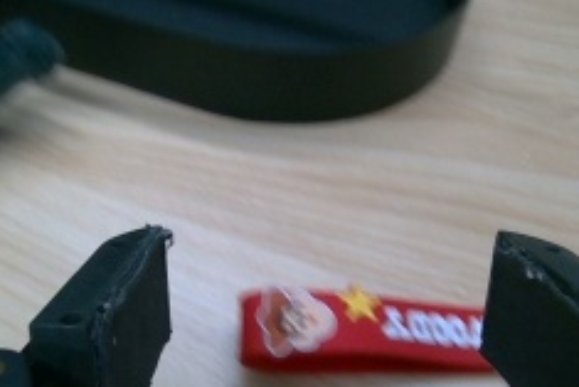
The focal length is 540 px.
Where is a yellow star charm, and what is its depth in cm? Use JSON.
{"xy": [360, 301], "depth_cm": 13.1}
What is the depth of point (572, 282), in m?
0.08
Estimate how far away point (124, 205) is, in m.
0.16
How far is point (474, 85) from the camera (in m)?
0.21
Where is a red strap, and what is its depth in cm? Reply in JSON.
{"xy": [314, 331], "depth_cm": 12.4}
